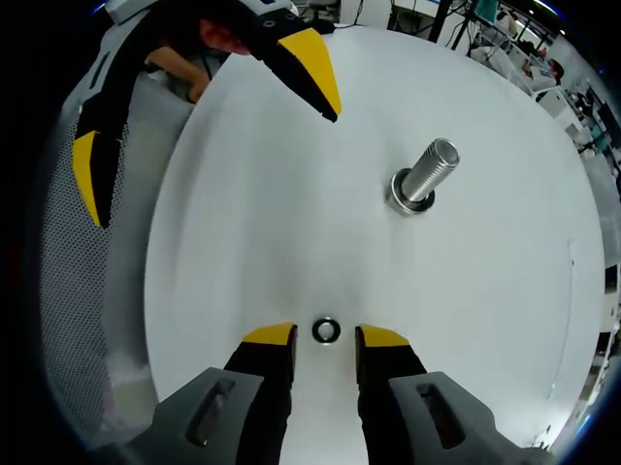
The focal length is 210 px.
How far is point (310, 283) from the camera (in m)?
0.14
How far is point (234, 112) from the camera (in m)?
0.18
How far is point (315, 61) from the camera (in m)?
0.06
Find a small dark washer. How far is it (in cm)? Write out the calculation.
Pixel: (327, 330)
Endpoints: (311, 330), (340, 330)
Span in the image = 340 − 311 = 29 px
True span ≈ 1.9 cm
Distance = focal length × true span / span in the image = 210 × 1.9 / 29 = 13.8 cm
